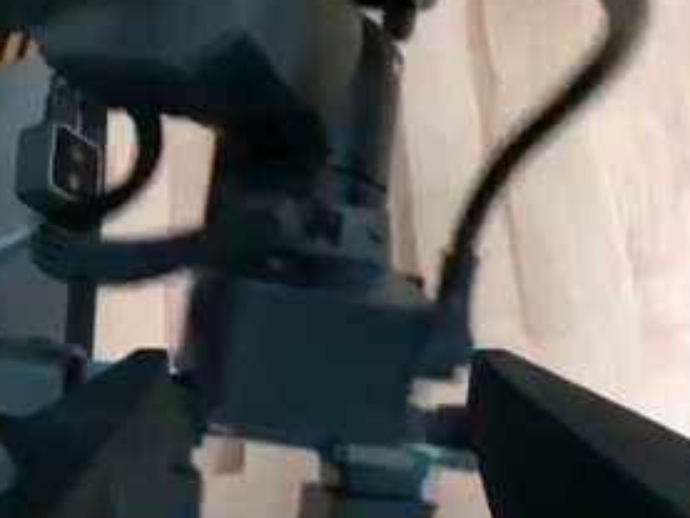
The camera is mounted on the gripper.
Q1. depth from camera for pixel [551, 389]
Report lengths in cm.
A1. Maybe 9.3 centimetres.

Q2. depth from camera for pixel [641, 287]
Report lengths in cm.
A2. Maybe 37.1 centimetres.

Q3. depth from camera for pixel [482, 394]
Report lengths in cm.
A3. Maybe 10.6 centimetres.

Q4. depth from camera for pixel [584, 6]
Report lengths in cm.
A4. Maybe 42.0 centimetres.

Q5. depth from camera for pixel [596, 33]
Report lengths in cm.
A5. Maybe 41.3 centimetres.

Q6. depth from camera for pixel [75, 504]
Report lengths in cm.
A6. Maybe 6.4 centimetres.

